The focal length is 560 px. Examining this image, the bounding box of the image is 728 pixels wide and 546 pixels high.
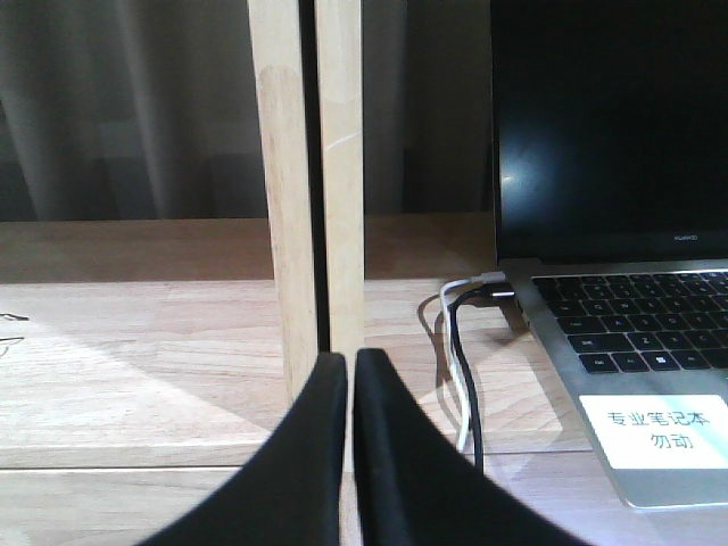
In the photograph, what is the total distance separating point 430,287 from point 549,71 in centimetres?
19.7

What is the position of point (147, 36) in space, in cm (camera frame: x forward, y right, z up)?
(58.5, -21.1, 22.1)

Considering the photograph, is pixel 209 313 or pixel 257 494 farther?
pixel 209 313

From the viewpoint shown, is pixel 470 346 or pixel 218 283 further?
pixel 218 283

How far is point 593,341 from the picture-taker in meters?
0.37

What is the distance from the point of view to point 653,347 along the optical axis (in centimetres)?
36.3

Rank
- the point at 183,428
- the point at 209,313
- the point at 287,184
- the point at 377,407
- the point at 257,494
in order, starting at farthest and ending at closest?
the point at 209,313
the point at 183,428
the point at 287,184
the point at 377,407
the point at 257,494

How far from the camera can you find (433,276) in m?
0.47

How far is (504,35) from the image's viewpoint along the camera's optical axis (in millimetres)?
449

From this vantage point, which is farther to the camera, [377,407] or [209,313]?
[209,313]

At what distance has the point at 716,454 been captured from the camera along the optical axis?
0.953ft

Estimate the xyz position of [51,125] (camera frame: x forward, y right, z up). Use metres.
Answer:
(0.626, -0.332, 0.139)

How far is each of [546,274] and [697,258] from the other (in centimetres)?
13.4

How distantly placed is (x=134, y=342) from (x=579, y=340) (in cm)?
30.2

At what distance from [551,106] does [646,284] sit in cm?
15.7

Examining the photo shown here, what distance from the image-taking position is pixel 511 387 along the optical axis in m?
0.35

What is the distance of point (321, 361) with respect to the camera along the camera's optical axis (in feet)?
0.36

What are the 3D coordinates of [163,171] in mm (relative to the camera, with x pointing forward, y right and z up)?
(653, -218, 92)

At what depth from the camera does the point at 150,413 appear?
1.099ft

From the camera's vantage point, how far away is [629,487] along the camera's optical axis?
0.902 feet

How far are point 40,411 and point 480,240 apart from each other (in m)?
0.37

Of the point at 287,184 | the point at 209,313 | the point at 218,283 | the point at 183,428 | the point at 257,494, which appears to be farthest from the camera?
the point at 218,283

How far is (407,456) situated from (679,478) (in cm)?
26.7
